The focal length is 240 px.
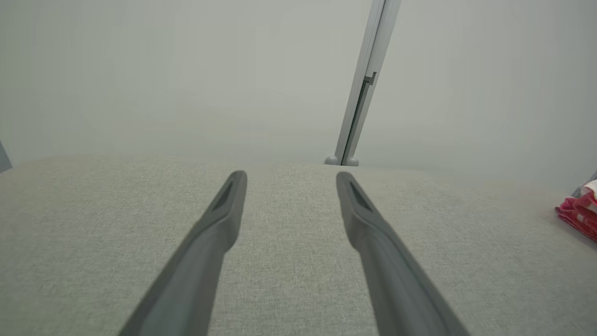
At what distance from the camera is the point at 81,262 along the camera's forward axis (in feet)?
0.653

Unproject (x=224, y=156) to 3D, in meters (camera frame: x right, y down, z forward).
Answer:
(-0.217, -0.034, 0.695)

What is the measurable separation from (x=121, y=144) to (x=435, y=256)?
0.771 meters

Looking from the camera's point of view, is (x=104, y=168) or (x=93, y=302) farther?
(x=104, y=168)

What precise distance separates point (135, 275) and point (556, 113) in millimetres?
1164

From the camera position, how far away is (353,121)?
0.705 meters

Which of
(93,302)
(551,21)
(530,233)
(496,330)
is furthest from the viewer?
(551,21)

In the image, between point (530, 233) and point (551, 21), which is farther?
point (551, 21)

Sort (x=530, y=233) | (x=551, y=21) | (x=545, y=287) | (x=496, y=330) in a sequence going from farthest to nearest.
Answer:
(x=551, y=21) > (x=530, y=233) > (x=545, y=287) > (x=496, y=330)

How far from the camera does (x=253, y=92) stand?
0.614 meters

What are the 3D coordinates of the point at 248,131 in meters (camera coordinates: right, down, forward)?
(-0.141, -0.104, 0.667)

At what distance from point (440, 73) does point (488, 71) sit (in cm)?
15.1

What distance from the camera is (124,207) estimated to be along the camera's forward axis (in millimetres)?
266

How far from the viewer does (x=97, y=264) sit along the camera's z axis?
20.0 centimetres

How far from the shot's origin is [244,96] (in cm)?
61.6

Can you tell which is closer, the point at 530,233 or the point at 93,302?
the point at 93,302

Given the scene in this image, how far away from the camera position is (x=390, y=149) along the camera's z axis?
0.752 metres

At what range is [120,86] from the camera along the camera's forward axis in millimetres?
571

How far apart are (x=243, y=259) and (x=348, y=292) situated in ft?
0.330

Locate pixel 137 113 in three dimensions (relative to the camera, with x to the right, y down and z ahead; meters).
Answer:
(-0.424, -0.145, 0.607)

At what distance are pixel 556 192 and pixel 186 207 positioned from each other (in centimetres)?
71.9

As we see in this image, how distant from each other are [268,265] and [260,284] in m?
0.020

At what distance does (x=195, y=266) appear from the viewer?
0.208ft
